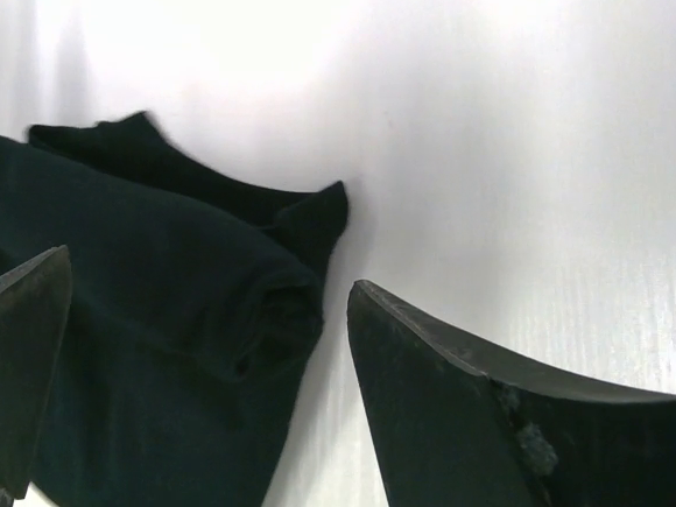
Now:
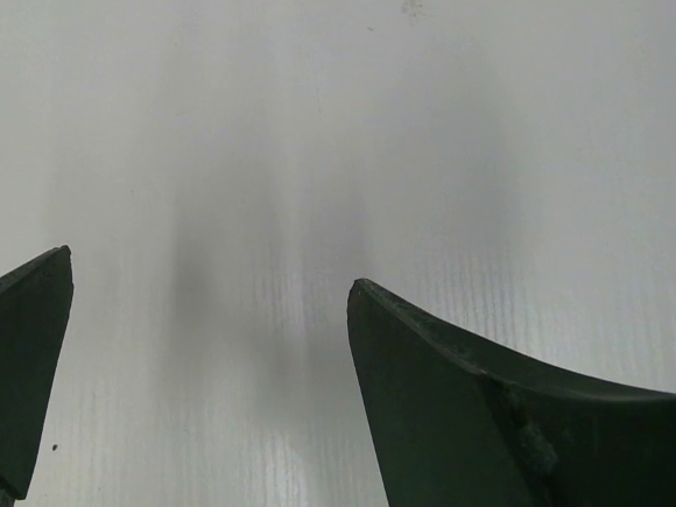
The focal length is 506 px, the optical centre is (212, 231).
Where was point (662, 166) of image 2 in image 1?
out of view
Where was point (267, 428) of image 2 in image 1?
out of view
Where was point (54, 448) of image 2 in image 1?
out of view
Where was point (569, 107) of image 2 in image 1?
out of view
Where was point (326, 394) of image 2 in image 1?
out of view
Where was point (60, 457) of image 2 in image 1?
out of view
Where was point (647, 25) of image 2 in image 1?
out of view
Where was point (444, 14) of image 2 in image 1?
out of view
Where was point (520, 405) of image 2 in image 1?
on the gripper
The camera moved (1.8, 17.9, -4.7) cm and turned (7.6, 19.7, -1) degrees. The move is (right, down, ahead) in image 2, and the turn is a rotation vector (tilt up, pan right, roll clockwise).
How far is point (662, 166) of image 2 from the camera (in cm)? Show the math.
In image 1: out of view, so can't triangulate
Estimated depth ≈ 19.4 cm
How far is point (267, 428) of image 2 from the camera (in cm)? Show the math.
In image 1: out of view, so can't triangulate
Estimated depth ≈ 21.5 cm
